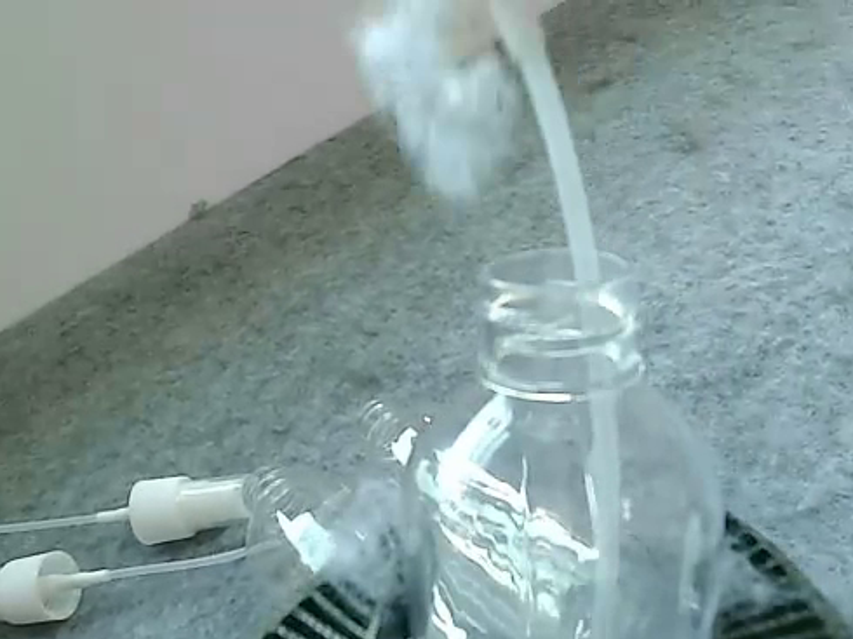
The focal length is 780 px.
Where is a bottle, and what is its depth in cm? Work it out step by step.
Pixel: (498, 483)
Edge pixels: (410, 551), (720, 537)
Size in the image = sqrt((720 - 410)**2 + (551 - 537)**2) = 310 px
Real size ~ 4.5 cm
Distance from the camera = focal length * real size / size in the image = 780 * 4.5 / 310 = 11.3 cm
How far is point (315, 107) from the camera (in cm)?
49.9
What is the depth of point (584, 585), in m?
0.11
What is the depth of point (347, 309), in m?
0.36
